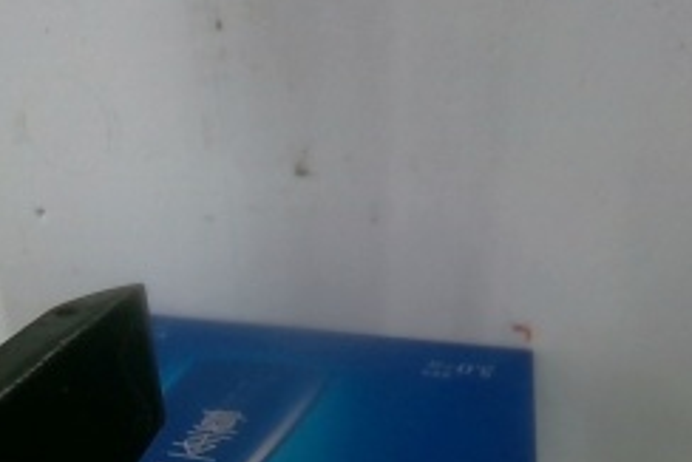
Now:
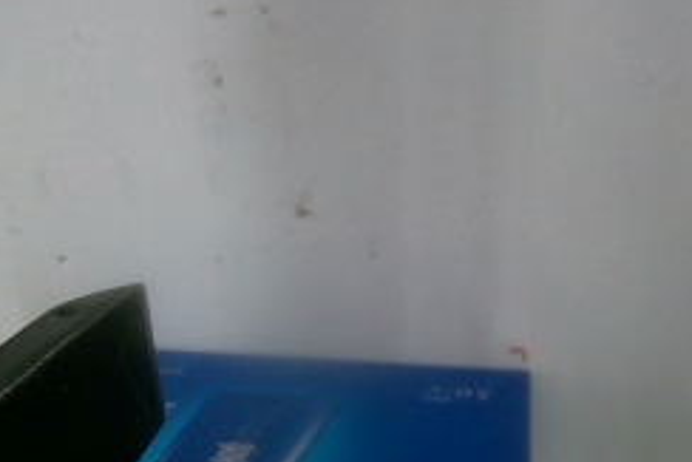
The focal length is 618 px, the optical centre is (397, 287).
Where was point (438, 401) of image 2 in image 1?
[437, 376]
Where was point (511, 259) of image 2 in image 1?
[521, 231]
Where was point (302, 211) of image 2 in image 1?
[301, 170]
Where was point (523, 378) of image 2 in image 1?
[526, 357]
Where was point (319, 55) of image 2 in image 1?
[328, 1]
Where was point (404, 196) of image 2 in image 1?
[411, 159]
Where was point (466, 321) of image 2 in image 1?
[469, 295]
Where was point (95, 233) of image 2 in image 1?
[77, 185]
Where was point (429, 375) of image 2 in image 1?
[428, 350]
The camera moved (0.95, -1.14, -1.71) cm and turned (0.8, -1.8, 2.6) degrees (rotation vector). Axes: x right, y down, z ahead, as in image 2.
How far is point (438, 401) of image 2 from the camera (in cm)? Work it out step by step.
Same point in image 1: (437, 376)
Lens distortion: small
Without the rotation = (437, 376) rotated by (-0.8, 1.8, -2.6) degrees = (461, 383)
Parallax in x = 461 - 438 = 23 px
Pixels from centre = 461 - 397 = 64 px
Depth = (focal length * move right - pixels from centre * move ahead) / parallax = (618 * 0.95 - 64 * (-1.71)) / 23 = (587.1 - (-109.44)) / 23 = 696.54 / 23 = 30.3 cm
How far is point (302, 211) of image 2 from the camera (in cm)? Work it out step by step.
Same point in image 1: (301, 170)
Lens distortion: small
Without the rotation = (301, 170) rotated by (-0.8, 1.8, -2.6) degrees = (316, 183)
Parallax in y = 183 - 211 = -28 px
Pixels from centre = 183 - 287 = -104 px
Depth = (focal length * move down - pixels from centre * move ahead) / parallax = (618 * (-1.14) - (-104) * (-1.71)) / (-28) = (-704.52 - 177.84) / (-28) = -882.36 / (-28) = 31.5 cm
